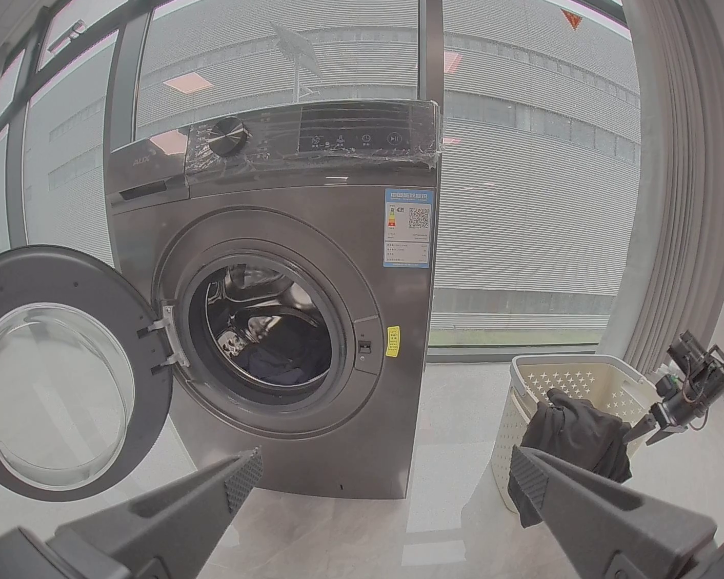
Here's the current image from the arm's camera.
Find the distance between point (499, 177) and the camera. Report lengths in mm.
Roughly 1014 mm.

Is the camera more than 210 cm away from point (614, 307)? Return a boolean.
false

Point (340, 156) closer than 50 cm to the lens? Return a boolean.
true

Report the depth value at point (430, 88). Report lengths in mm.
I'd say 834 mm.

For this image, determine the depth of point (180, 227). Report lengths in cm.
I'd estimate 39 cm.

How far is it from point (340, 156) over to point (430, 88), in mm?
~801 mm

